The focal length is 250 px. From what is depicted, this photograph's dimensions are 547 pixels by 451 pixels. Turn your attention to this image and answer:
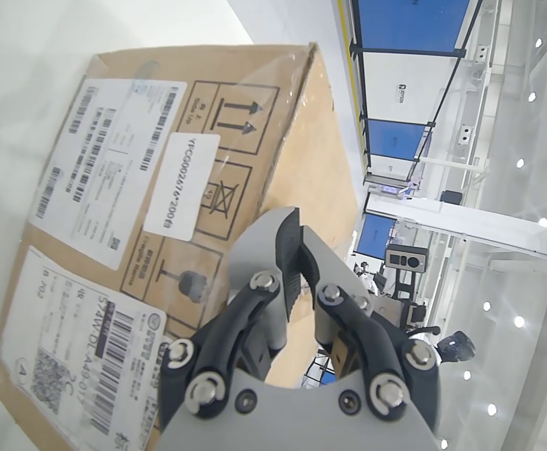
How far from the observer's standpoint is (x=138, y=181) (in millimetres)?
127

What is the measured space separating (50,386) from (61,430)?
0.85 inches

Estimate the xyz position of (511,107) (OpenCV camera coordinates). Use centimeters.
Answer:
(452.7, -228.0, 405.5)

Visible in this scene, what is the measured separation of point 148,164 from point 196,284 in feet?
0.220

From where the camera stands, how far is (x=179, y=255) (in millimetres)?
109

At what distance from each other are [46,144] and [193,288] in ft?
0.485

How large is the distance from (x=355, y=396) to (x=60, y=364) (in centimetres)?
14.4

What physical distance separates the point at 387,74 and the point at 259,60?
11.035ft

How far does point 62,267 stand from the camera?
13.5cm

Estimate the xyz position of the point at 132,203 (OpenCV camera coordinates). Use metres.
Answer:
(-0.068, -0.011, 0.125)

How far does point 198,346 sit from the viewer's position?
74 mm

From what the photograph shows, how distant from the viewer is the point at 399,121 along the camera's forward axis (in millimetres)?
3433

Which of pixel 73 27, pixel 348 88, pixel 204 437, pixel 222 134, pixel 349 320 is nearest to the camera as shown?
pixel 204 437

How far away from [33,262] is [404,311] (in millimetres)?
377

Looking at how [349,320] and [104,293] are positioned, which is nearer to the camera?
[349,320]

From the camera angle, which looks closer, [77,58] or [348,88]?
[77,58]

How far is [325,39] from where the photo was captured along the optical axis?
6.487 feet

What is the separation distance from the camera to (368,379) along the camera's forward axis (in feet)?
0.186

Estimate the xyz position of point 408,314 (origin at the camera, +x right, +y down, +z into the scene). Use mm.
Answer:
(186, 123, 321)

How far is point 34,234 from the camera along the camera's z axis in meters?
0.150

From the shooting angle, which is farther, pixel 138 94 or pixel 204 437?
pixel 138 94

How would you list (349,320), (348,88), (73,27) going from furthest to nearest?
(348,88), (73,27), (349,320)

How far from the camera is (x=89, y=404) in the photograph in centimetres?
11.1
